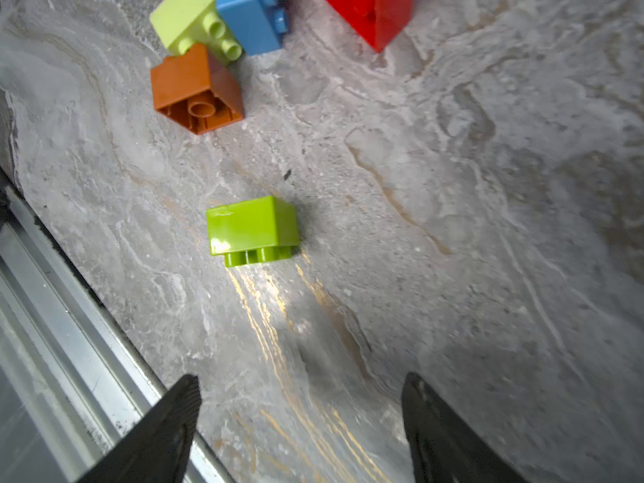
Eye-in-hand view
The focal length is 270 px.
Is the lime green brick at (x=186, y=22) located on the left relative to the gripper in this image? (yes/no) Yes.
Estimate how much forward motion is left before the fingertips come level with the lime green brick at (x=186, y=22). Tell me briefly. Still 3.5 in.
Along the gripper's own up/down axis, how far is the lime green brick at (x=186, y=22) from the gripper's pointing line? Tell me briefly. Shift 4.5 in up to line up.
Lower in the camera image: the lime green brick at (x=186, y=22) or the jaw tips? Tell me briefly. The jaw tips are lower in the camera image.
